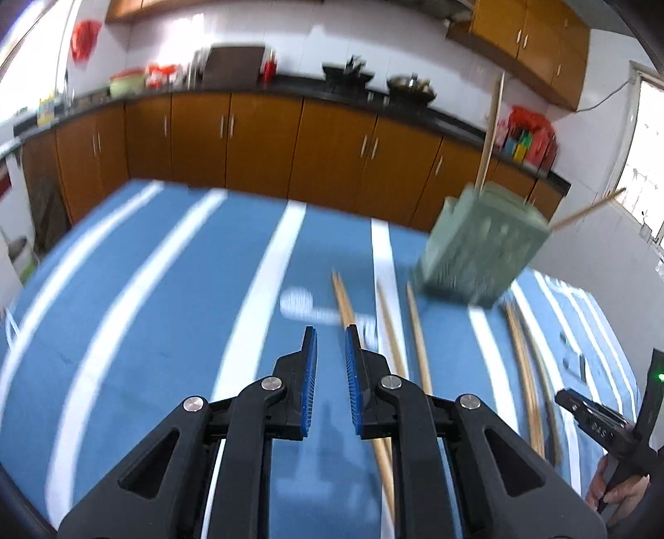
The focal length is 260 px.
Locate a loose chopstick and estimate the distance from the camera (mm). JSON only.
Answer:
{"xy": [345, 299], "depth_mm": 267}

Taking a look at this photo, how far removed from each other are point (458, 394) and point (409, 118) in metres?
1.30

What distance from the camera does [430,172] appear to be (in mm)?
1306

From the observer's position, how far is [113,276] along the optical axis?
0.21 m

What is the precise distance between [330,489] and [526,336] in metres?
0.33

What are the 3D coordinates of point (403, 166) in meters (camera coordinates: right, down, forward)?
(0.395, -0.567, 1.290)

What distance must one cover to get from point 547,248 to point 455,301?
194.1cm

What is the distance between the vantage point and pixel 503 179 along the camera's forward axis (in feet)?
4.21

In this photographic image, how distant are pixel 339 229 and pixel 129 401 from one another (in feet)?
1.10

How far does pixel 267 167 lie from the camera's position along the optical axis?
51.14 inches

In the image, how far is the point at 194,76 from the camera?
1225 mm

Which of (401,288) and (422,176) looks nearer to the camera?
(401,288)

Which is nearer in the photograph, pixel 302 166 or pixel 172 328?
pixel 172 328

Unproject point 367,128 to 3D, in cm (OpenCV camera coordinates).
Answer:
(18.8, -71.9, 115.9)

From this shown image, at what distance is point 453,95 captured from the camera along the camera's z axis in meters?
1.41

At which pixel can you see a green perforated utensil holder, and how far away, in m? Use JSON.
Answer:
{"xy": [482, 245], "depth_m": 0.239}

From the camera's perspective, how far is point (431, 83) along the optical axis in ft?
4.52

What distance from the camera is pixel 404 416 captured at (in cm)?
6.1

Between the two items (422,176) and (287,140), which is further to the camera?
(422,176)
